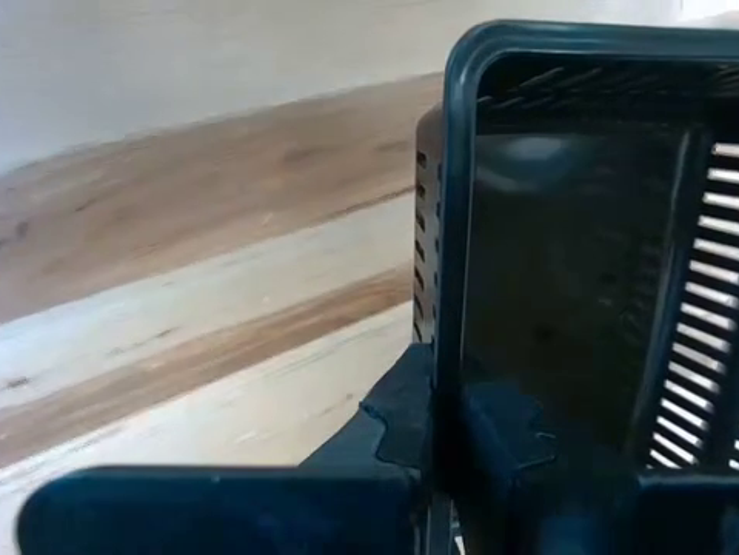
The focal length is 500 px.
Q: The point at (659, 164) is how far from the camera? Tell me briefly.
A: That's 16.8 cm.
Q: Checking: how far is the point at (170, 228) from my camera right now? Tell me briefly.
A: Depth: 17.4 cm.
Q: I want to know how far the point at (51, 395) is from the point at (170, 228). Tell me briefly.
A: Approximately 6.7 cm.
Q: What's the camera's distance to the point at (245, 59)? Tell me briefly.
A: The camera is 17.3 cm from the point at (245, 59).
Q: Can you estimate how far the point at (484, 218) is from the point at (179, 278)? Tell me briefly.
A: I'd say 10.7 cm.
